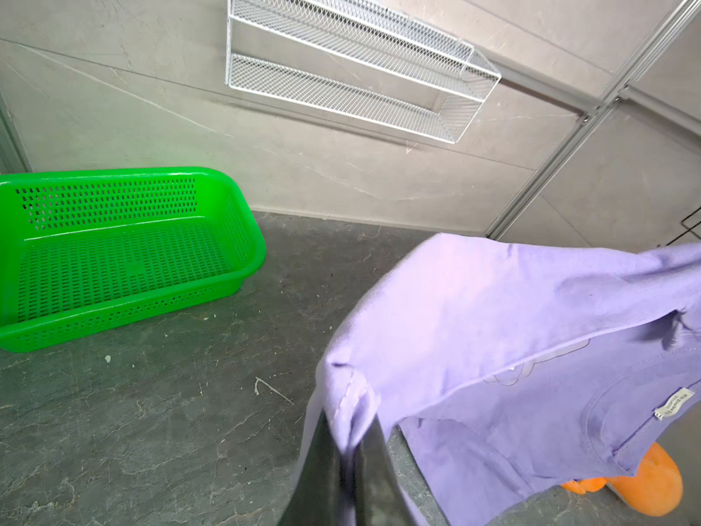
- pixel (290, 88) range from camera: 460mm
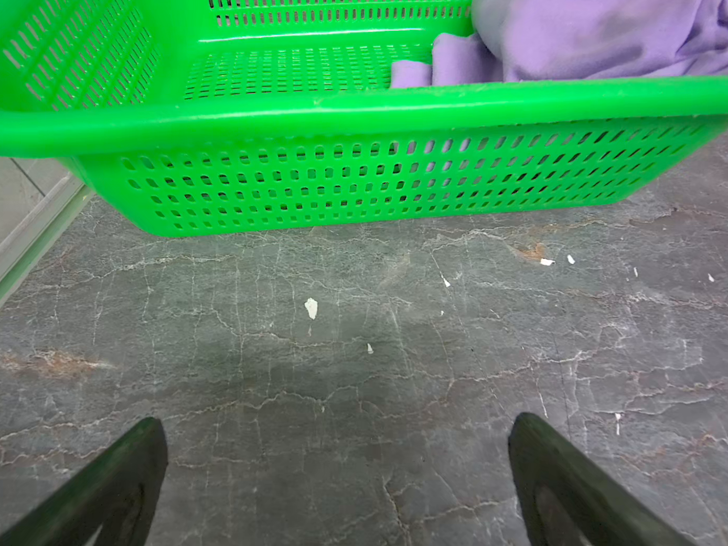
- pixel (40, 96) range from camera: 140mm
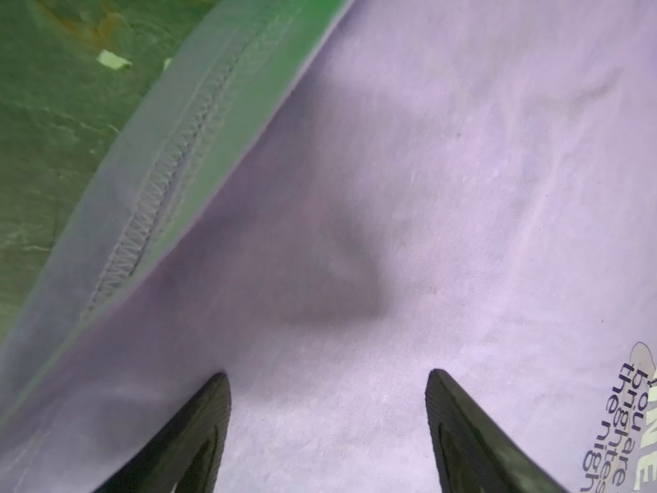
- pixel (146, 434) range from camera: 91mm
